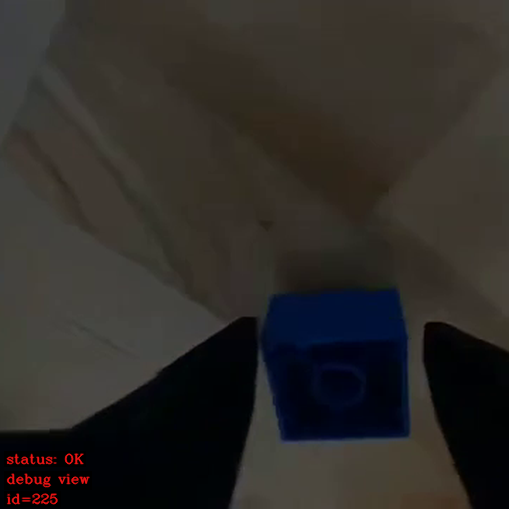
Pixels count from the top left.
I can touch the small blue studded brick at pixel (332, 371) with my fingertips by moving 0.3 cm to the left, 0.7 cm down and 0.5 cm back.
